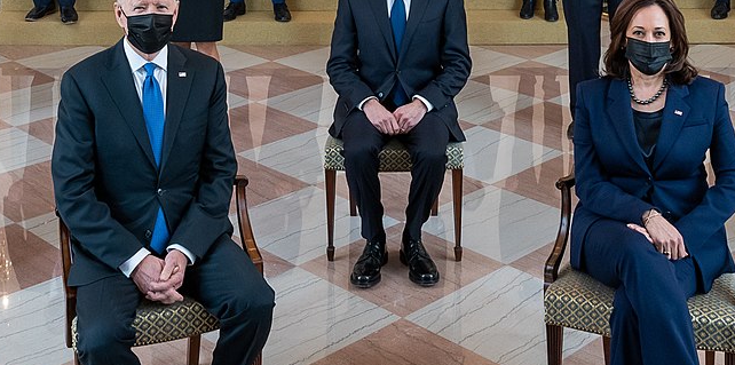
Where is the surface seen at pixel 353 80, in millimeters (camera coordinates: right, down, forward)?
(-55, -403, 5480)

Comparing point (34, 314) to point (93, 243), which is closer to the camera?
point (93, 243)

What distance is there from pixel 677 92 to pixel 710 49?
579 cm

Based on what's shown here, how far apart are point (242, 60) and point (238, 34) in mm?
564

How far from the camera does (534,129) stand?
7627 millimetres

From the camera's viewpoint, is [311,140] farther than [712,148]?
Yes

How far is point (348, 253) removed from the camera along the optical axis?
226 inches

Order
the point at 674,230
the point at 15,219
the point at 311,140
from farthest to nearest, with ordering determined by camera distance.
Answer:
the point at 311,140, the point at 15,219, the point at 674,230

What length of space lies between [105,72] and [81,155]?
0.25 m

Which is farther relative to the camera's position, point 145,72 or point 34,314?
point 34,314

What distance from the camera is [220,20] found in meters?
8.21

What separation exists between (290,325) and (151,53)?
4.41ft

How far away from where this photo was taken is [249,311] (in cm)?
384

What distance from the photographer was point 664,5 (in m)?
4.00

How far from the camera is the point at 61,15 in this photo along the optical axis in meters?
10.4

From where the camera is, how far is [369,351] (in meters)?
4.75

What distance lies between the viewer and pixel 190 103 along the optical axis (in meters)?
4.08

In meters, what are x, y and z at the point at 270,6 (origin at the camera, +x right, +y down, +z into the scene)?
(-0.74, -1.36, 10.71)

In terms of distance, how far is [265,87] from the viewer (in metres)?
8.70

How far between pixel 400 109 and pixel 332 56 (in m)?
0.37

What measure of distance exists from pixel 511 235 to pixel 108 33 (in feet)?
16.8

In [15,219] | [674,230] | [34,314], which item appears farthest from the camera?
[15,219]

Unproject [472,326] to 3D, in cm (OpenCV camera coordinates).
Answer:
(37, 51, 495)
